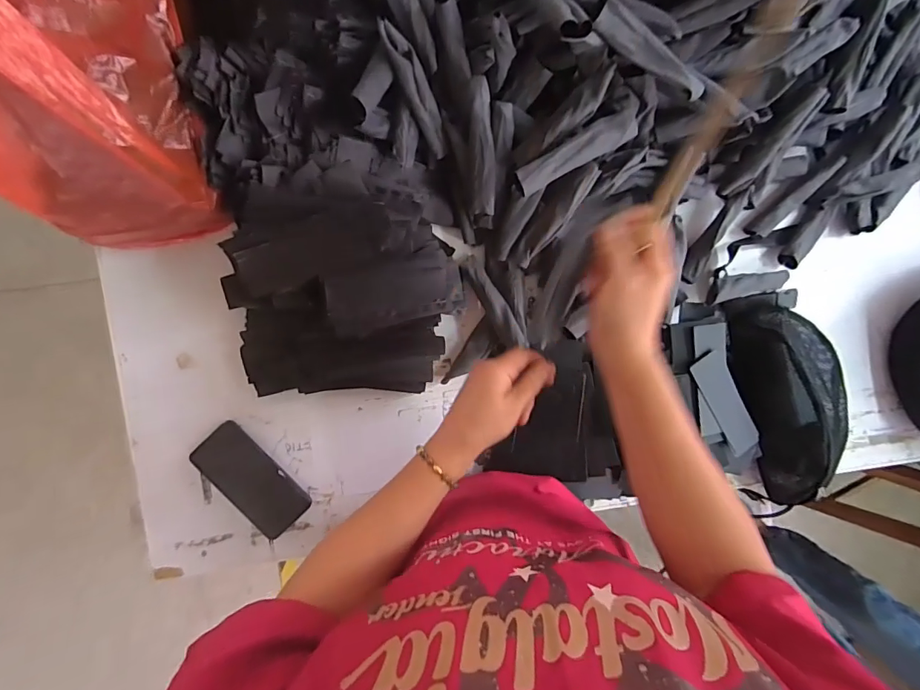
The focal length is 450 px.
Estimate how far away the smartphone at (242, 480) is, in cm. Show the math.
Edge pixels: (206, 437), (294, 523)
Real span across the view ≈ 16.9 cm
Apparent span = √((294 − 206)² + (523 − 437)²) = 123 px
Distance from the camera = focal length × real span ÷ apparent span = 450 × 16.9 ÷ 123 = 61.8 cm
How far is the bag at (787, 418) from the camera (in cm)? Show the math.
Edge pixels: (755, 307), (812, 500)
Real span across the view ≈ 28.6 cm
Apparent span = √((812 − 755)² + (500 − 307)²) = 201 px
Distance from the camera = focal length × real span ÷ apparent span = 450 × 28.6 ÷ 201 = 64.0 cm
